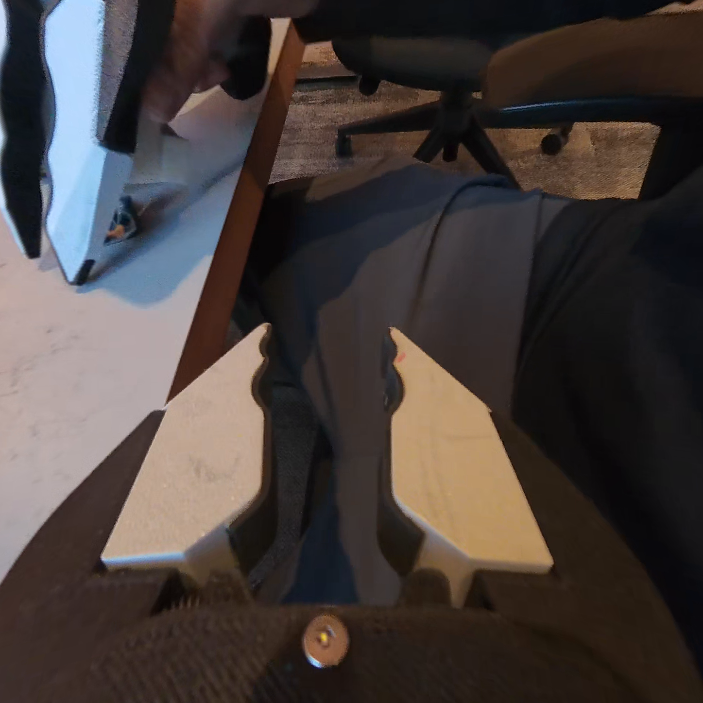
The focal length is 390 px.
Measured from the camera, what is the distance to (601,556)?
0.211ft

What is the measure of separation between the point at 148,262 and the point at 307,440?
1.358ft

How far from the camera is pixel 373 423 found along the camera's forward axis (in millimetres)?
226

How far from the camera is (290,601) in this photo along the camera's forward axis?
18.7 centimetres

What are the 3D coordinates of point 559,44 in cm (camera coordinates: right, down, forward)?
(14.6, -21.6, 29.6)

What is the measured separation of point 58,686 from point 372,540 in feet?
0.539

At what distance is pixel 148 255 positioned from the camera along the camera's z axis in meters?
0.181

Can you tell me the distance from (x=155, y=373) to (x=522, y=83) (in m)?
0.308

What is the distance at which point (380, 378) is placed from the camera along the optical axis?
0.237m

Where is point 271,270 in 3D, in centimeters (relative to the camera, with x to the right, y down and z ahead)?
(-5.9, -5.8, 28.3)

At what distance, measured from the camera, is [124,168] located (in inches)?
5.77

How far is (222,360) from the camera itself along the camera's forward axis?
109 millimetres

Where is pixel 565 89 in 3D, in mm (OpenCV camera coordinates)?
(140, -172, 275)

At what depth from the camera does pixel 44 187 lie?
0.625 feet

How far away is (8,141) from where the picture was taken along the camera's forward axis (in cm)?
15.0

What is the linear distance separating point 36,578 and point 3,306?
0.169 m

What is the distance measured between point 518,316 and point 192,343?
178mm
